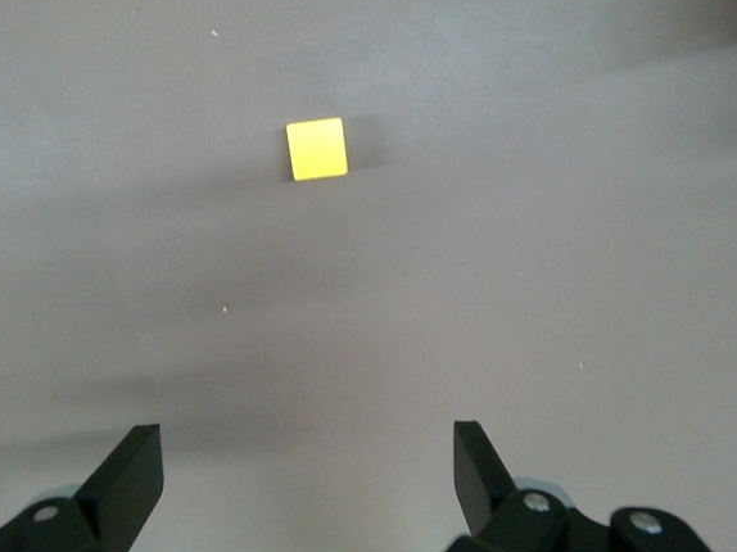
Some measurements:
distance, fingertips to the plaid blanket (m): not in this picture
